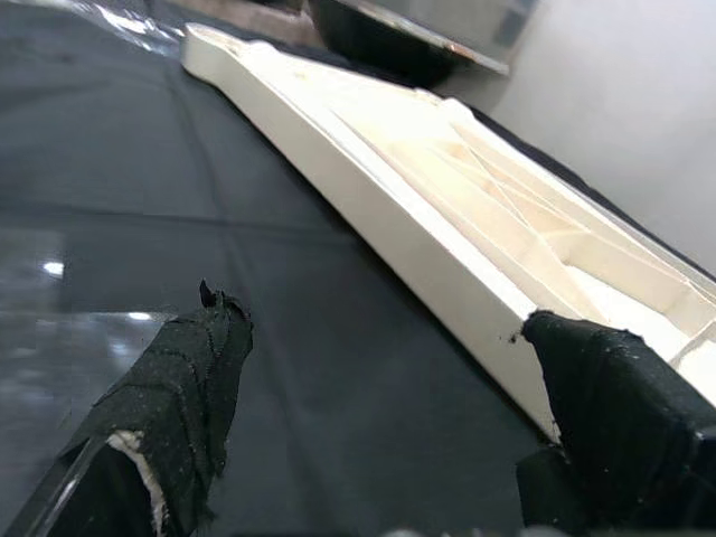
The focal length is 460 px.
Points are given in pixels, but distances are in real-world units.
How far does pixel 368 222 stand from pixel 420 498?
16.5 centimetres

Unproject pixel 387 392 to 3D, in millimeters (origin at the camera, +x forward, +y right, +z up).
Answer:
(201, 11, -55)

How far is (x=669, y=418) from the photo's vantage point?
6.1 centimetres

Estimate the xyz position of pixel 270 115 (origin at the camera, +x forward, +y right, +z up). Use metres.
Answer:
(0.360, -0.073, 0.121)

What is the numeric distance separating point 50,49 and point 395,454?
0.389 meters

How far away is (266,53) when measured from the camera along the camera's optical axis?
0.427 meters

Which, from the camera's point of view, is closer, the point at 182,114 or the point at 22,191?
the point at 22,191

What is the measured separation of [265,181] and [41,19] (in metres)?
0.269

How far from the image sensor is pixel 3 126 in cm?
24.6

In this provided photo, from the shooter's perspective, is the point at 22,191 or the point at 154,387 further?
the point at 22,191

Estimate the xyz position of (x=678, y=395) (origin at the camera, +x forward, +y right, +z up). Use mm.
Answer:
(63, 45, -18)

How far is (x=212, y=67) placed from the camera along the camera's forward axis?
412mm

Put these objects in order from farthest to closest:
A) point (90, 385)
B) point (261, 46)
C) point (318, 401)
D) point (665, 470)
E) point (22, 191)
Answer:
point (261, 46)
point (22, 191)
point (318, 401)
point (90, 385)
point (665, 470)

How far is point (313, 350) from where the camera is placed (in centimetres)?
20.4

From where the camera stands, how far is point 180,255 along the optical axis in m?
0.219

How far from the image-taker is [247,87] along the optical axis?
381 millimetres

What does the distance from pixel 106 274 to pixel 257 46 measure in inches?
12.51

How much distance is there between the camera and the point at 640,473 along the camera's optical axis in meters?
0.066

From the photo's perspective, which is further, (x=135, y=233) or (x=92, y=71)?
(x=92, y=71)

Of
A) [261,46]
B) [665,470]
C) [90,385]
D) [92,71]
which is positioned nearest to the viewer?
[665,470]

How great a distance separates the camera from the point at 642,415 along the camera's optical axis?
0.216 ft

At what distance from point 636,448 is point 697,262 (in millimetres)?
749
